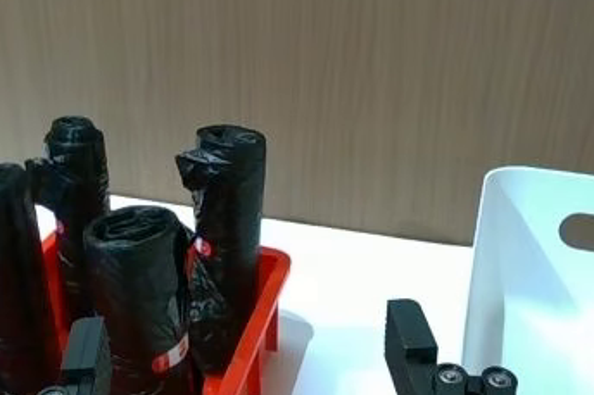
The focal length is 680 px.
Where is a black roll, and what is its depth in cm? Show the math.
Position in the image: (221, 171)
Endpoints: (221, 125), (221, 371)
Size in the image = 371 − 125 = 246 px
Actual size ≈ 16.6 cm
Distance from the camera = focal length × actual size ÷ size in the image = 680 × 16.6 ÷ 246 = 45.9 cm
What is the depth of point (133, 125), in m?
0.676
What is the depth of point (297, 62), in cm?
60.3
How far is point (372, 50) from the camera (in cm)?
57.9
